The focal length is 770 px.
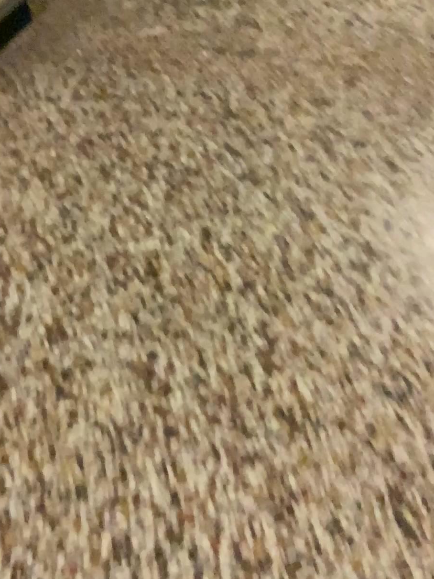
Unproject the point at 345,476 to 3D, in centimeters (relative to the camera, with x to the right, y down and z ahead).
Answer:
(20, 29, 124)

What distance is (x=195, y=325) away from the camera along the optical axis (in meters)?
1.47

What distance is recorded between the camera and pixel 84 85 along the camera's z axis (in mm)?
2057

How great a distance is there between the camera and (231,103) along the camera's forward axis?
75.6 inches

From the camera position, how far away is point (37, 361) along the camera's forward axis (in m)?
1.46

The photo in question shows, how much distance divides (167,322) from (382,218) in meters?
0.50

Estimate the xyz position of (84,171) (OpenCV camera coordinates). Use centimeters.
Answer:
(-32, -28, 182)

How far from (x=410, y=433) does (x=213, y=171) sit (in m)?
0.77

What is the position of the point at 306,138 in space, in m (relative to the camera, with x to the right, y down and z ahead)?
(0.21, -0.35, 1.80)

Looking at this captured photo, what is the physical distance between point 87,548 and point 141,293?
517 millimetres

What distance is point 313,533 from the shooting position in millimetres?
1189

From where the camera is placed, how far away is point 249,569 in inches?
45.8

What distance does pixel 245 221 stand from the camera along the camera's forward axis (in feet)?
5.39

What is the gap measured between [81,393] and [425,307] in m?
0.65

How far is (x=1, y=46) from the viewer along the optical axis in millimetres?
2222

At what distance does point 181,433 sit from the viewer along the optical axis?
1.33 metres
